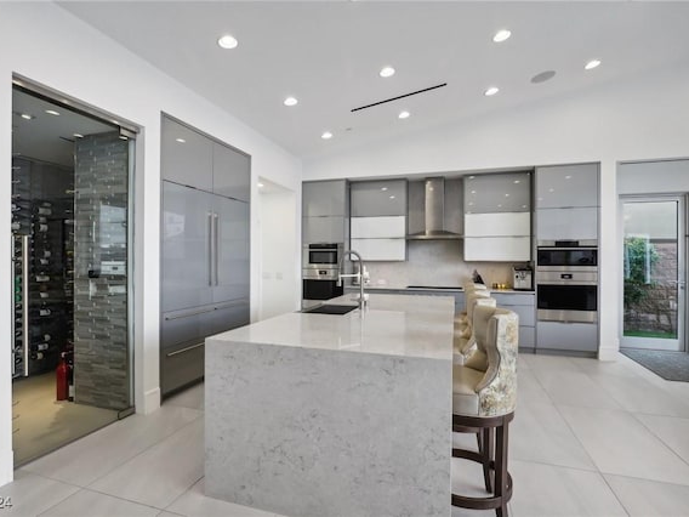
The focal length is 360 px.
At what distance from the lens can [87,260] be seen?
2.76 metres

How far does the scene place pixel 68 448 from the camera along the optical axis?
7.54 feet

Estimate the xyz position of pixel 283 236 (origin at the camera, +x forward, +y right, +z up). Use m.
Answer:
(5.70, -0.97, 0.35)

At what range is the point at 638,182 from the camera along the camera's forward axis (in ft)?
17.3

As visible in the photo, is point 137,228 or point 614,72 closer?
point 137,228

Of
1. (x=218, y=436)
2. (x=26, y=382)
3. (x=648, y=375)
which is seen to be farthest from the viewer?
(x=648, y=375)

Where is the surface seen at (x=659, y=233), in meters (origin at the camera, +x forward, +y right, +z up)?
(5.35, 4.46, 0.35)

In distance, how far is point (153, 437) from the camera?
2466 mm

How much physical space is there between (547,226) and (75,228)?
5.18 m

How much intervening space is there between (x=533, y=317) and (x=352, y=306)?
3161 mm

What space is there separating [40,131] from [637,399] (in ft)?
17.2

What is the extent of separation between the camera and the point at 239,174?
411 centimetres

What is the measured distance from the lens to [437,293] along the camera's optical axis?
5.38 m

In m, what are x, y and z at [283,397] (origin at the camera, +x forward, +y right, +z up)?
(1.69, -0.29, -0.65)

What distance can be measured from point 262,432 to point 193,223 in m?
2.25

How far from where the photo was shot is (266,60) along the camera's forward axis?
2993mm

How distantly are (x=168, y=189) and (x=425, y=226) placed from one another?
380 centimetres

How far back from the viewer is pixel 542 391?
11.6 ft

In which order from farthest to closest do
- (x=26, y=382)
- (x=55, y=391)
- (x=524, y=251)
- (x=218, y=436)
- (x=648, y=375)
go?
(x=524, y=251) → (x=648, y=375) → (x=55, y=391) → (x=26, y=382) → (x=218, y=436)

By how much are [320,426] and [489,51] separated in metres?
3.51

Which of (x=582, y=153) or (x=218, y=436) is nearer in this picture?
(x=218, y=436)

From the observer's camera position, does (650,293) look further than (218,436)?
Yes

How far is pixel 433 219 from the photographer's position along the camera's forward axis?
5.55 metres
